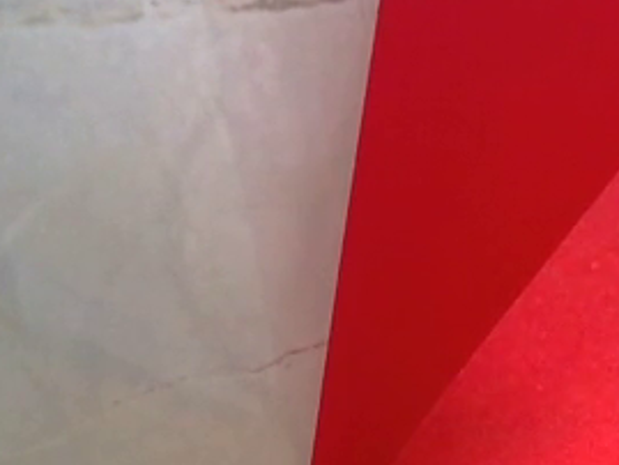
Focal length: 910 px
> What depth would a depth sensor at the camera report for the surface at (x=604, y=185)? Measure in millimetres. Digits only.
86
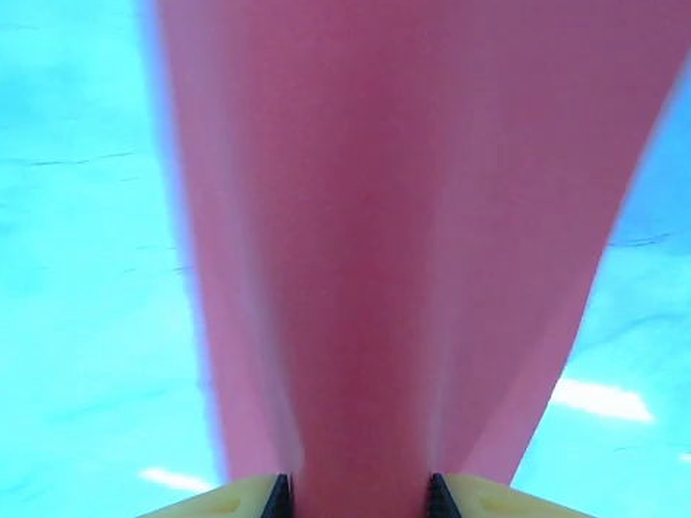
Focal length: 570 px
> What depth would a depth sensor at the camera report for the surface at (x=53, y=177)? Measure in millimetres. Digits only.
162
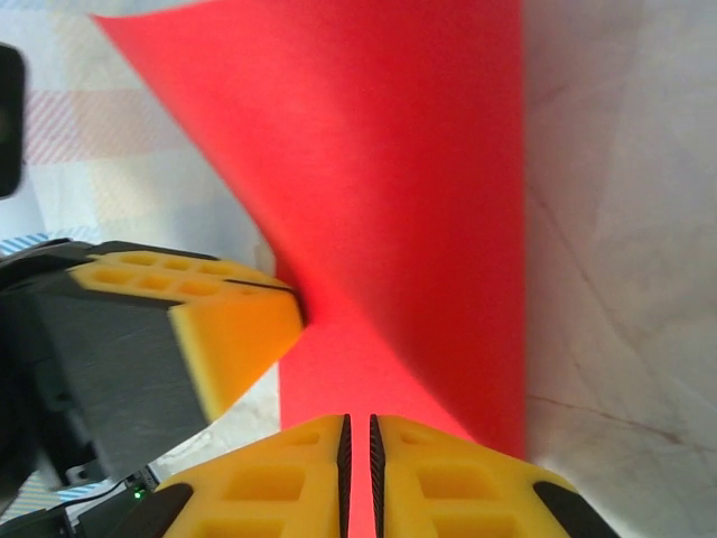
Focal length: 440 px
> What depth would a depth sensor at the camera report for the surface at (x=82, y=497)? Measure in millimetres. Digits only.
411
